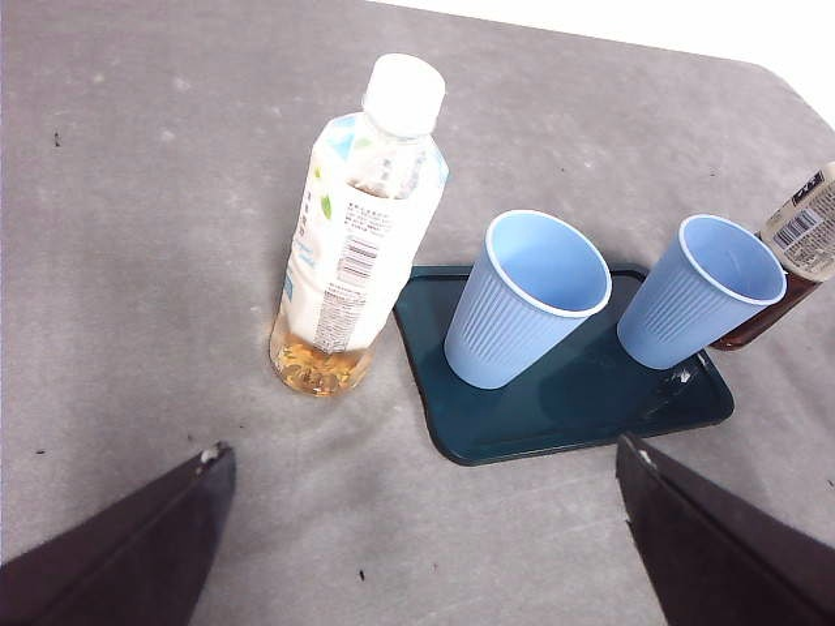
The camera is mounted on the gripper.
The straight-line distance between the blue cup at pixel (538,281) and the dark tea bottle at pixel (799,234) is 20cm.
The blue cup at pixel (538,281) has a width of 7cm.
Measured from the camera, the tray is 44cm away.
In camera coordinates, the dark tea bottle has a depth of 44cm.
